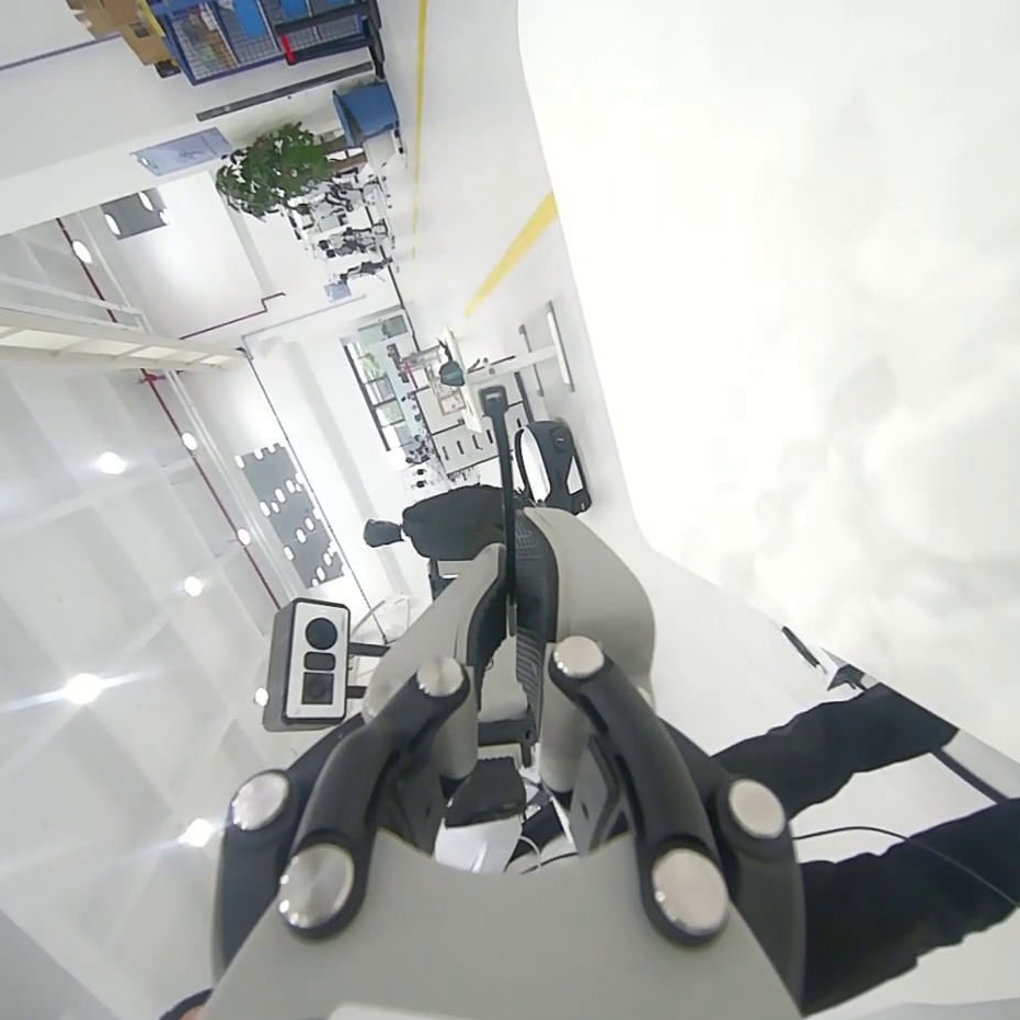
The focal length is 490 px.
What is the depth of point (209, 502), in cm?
600.5
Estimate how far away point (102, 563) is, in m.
4.43
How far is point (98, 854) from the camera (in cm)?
354.9
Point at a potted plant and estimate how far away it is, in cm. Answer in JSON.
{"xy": [287, 158], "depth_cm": 434.3}
